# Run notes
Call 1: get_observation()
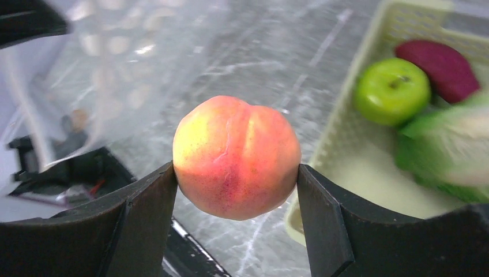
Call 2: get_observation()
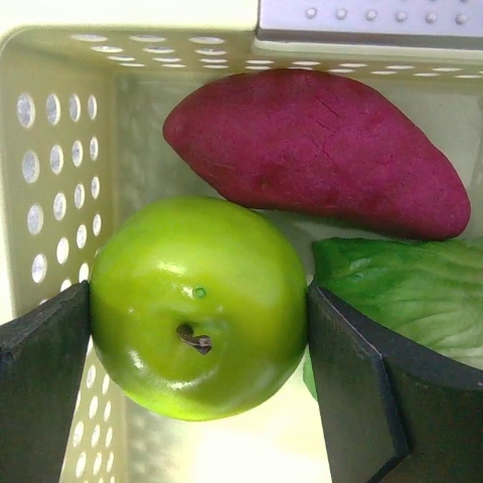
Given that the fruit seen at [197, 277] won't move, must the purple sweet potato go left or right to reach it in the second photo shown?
left
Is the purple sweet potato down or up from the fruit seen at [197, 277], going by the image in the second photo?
up
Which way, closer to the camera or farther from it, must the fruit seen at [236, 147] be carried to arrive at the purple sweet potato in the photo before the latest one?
farther
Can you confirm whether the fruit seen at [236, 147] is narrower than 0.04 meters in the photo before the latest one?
no
